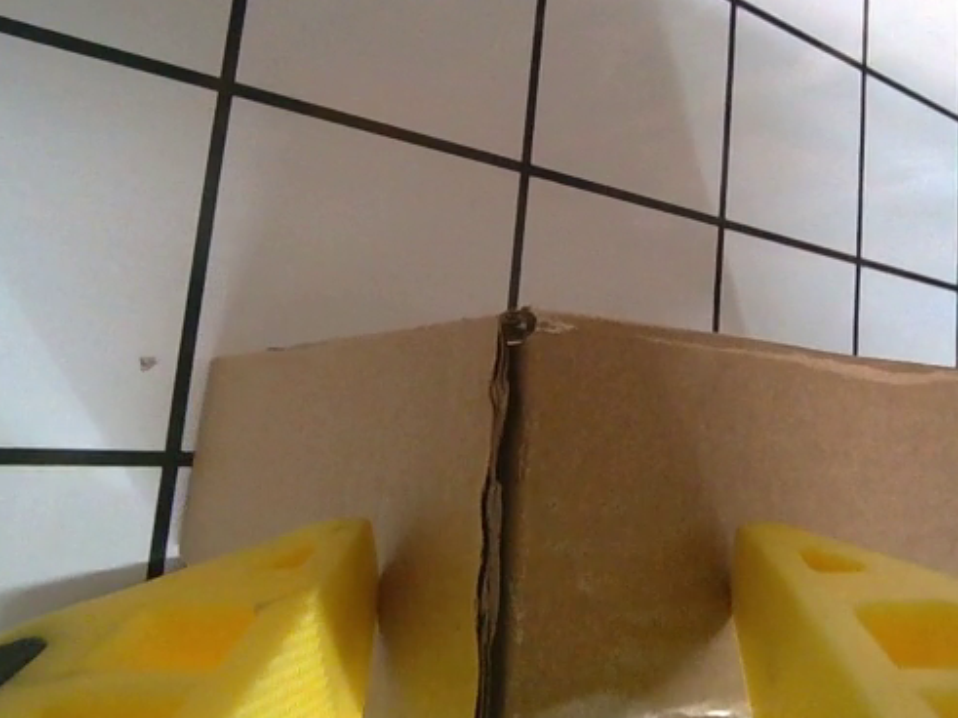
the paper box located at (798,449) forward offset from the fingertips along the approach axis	1.3 cm.
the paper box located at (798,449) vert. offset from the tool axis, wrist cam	Up by 0.6 cm.
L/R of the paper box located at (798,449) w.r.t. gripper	Right.
